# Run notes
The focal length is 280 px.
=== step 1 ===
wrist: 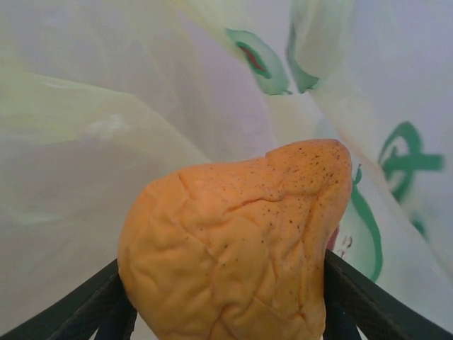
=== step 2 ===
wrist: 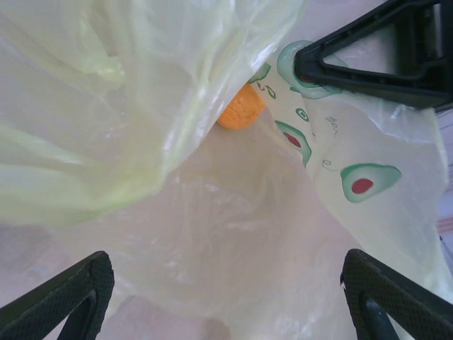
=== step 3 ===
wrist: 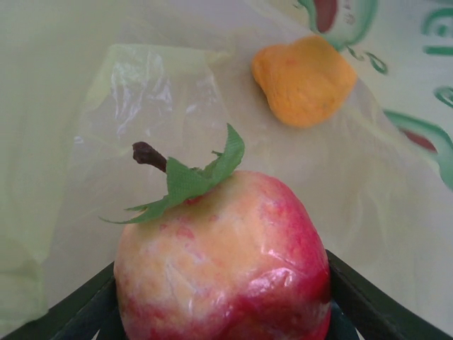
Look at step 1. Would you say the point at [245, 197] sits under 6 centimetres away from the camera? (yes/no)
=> no
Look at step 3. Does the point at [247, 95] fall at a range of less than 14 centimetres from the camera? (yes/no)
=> no
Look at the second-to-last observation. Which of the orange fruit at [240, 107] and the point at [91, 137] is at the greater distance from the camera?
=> The orange fruit at [240, 107], it's more distant.
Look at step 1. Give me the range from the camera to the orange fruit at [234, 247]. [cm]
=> Estimated at 6.8 centimetres.
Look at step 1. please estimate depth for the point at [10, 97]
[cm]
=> Its depth is about 14.3 centimetres.
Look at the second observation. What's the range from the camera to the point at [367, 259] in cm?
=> I'd estimate 8.3 centimetres.
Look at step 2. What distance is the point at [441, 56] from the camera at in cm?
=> Depth: 13.9 centimetres.
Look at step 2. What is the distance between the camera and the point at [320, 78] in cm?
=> Close to 16.6 centimetres.
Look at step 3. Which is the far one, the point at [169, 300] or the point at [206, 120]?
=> The farther one is the point at [206, 120].
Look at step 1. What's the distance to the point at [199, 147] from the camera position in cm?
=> Roughly 20.8 centimetres from the viewpoint.
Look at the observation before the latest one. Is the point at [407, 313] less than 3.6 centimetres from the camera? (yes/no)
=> no
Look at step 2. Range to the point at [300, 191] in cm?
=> 37.2 centimetres from the camera.
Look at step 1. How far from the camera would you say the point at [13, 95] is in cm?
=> 14.4 centimetres, roughly.
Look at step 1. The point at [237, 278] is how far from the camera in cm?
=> The depth is 6.7 centimetres.
